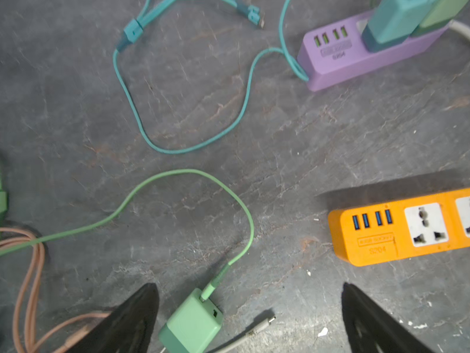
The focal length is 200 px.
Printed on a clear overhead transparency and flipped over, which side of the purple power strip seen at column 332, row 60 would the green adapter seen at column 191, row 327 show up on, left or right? right
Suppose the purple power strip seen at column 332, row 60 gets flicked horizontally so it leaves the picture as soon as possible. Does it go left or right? right
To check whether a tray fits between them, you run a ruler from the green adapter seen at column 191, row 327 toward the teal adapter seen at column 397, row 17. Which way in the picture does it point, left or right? right
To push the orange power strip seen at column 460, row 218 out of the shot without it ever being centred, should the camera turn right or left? left
